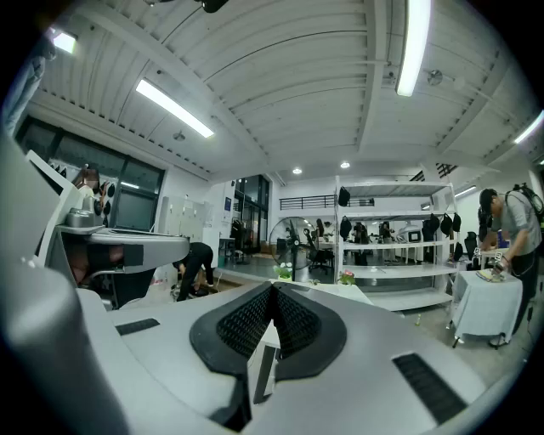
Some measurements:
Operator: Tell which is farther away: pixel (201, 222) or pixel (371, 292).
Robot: pixel (201, 222)
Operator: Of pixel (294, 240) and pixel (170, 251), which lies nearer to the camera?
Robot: pixel (170, 251)
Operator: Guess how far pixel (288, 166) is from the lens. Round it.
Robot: ~2.7 metres
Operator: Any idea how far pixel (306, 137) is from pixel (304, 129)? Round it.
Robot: ~0.2 metres
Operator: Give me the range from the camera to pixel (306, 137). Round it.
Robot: ~2.0 metres
